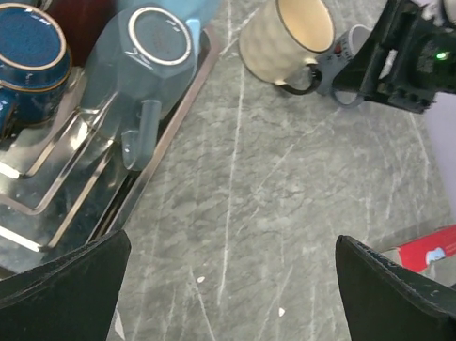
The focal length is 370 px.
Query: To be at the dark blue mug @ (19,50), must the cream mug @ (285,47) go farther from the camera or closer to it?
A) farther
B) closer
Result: B)
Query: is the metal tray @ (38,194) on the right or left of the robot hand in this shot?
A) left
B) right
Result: A)
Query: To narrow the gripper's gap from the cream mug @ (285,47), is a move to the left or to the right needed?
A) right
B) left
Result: A)
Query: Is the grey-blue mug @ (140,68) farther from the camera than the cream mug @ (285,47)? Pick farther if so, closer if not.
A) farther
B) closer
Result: B)
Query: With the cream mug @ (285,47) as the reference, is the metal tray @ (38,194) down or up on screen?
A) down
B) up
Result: A)
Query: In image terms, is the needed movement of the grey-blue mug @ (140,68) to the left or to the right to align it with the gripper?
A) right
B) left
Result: A)
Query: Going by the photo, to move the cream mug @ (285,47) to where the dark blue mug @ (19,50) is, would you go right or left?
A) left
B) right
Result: A)
